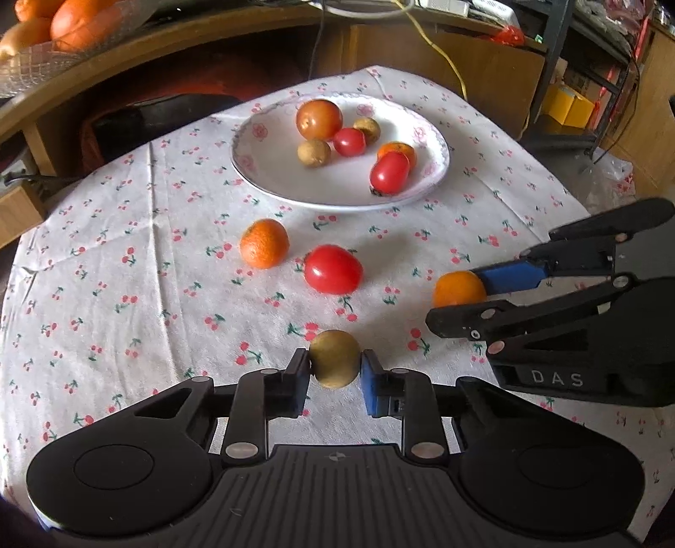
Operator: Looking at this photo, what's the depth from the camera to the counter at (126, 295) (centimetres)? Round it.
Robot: ~19 cm
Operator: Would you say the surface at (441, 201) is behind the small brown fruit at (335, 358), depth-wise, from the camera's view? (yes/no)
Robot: yes
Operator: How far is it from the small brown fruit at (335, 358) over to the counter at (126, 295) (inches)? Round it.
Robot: ~6 in
